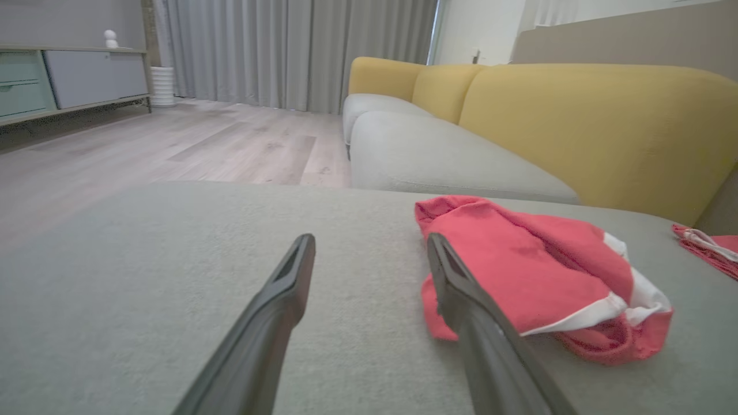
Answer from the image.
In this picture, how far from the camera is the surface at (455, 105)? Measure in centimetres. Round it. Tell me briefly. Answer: Roughly 167 cm.
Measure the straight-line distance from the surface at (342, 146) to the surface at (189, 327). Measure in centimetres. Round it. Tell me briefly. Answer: Straight line: 206 cm.
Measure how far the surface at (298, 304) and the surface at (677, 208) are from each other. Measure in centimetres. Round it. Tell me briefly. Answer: About 101 cm apart.
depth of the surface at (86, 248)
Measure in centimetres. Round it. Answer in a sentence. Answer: I'd estimate 26 cm.
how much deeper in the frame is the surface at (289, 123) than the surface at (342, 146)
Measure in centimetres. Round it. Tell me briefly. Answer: Roughly 50 cm farther from the camera.
